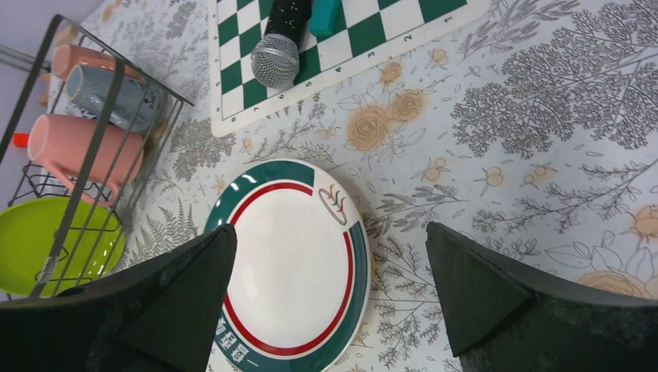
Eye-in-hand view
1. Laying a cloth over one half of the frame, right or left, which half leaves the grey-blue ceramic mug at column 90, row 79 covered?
left
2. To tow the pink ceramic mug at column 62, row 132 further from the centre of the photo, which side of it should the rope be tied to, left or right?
left
